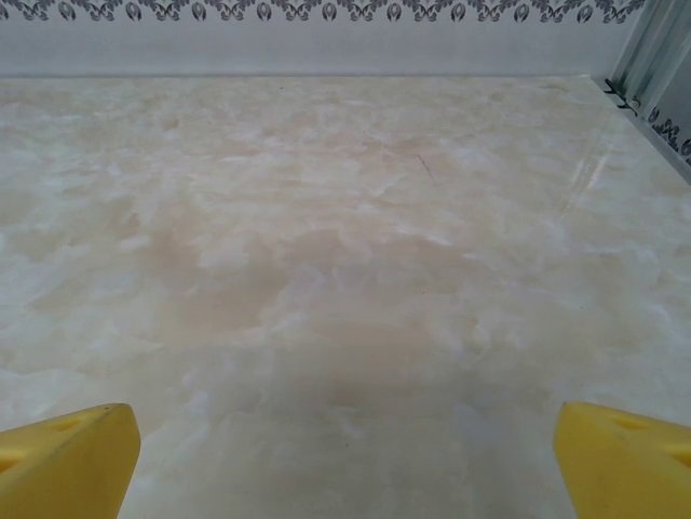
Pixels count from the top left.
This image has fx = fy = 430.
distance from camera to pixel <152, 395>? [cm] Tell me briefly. I'd say 18.2 centimeters.
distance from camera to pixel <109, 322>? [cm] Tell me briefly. I'd say 20.7 centimeters.
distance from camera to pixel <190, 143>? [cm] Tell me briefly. I'd say 31.5 centimeters.
